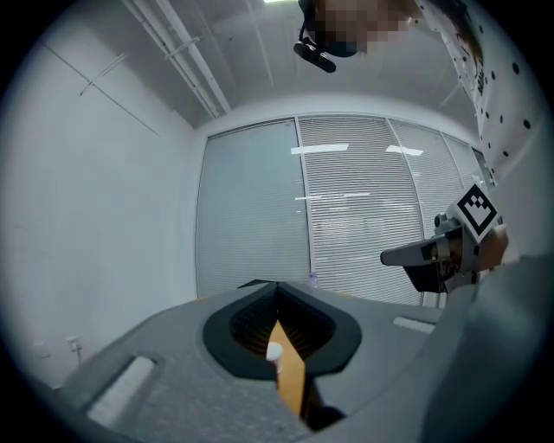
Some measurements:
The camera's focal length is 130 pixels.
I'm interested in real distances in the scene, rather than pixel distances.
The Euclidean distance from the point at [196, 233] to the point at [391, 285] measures 188.2 centimetres.
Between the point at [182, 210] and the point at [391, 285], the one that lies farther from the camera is the point at [182, 210].
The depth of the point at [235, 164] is 125.8 centimetres.
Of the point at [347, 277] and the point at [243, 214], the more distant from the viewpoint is the point at [243, 214].
